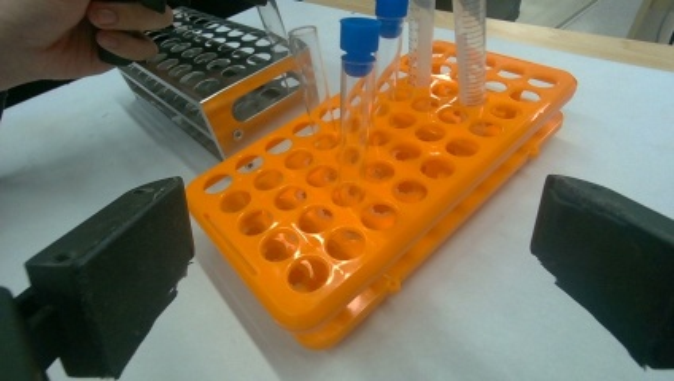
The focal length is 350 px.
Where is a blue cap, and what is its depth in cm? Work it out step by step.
Position in the image: (358, 32)
Opposite edges: (340, 46), (377, 46)
Apparent span = 377 - 340 = 37 px
Real span ≈ 1.4 cm
Distance = focal length * real span / apparent span = 350 * 1.4 / 37 = 13.2 cm
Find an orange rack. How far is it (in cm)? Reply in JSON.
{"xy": [323, 242], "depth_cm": 16.4}
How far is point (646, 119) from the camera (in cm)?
25.9
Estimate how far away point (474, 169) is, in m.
0.18
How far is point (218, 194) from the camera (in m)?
0.20
